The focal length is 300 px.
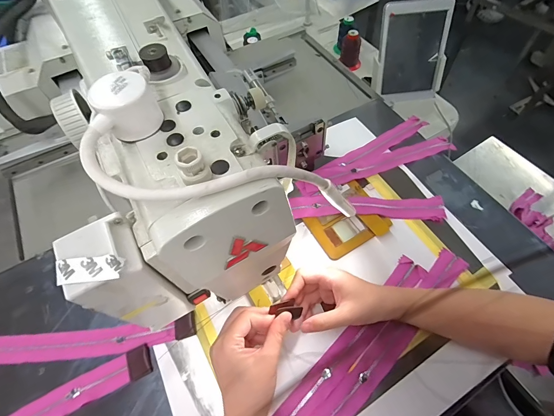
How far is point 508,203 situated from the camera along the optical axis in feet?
2.49

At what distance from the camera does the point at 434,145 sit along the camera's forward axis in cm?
53.9

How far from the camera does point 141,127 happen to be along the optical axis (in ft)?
0.74

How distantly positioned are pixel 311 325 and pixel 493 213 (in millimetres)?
347

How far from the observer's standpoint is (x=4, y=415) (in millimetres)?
387

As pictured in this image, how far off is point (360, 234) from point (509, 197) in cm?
62.2

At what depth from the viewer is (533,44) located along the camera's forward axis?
1.83 meters

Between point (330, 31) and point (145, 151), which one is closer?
point (145, 151)

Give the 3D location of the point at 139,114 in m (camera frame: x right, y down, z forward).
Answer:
(-0.098, -0.067, 0.219)

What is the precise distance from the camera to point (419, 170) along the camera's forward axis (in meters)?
0.51

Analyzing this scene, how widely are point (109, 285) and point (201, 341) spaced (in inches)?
9.33

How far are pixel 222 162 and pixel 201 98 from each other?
74 millimetres

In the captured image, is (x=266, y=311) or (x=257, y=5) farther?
(x=257, y=5)

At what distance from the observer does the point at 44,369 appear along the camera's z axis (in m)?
0.41

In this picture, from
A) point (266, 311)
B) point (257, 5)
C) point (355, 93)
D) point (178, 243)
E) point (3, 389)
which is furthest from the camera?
point (257, 5)

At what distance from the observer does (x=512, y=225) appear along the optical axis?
45.1 centimetres

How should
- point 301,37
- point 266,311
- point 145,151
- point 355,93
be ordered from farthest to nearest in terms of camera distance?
point 301,37 > point 355,93 > point 266,311 > point 145,151

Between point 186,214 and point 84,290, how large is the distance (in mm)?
73

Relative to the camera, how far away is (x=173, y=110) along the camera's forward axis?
24.3cm

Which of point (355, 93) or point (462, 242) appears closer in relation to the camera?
point (462, 242)

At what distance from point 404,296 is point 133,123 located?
33.9 cm

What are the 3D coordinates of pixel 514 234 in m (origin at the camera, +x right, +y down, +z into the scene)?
(0.364, 0.040, 0.447)

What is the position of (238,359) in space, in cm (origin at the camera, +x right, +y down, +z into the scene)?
(-3.7, 14.8, 30.9)
